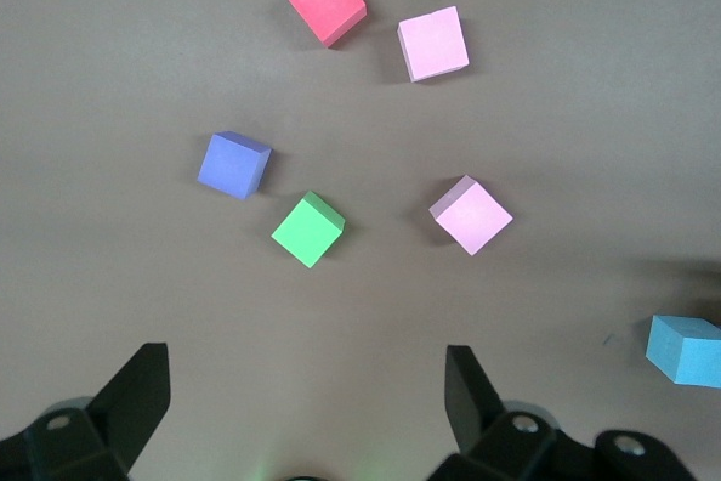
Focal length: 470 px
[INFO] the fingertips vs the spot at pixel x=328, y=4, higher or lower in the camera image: lower
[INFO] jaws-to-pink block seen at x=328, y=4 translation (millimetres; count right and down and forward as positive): (1, -234, 357)
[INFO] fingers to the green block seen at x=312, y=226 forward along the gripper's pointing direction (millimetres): 381
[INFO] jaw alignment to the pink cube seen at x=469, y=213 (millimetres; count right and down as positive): (158, -9)
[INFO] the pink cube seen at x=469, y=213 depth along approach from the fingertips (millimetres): 366
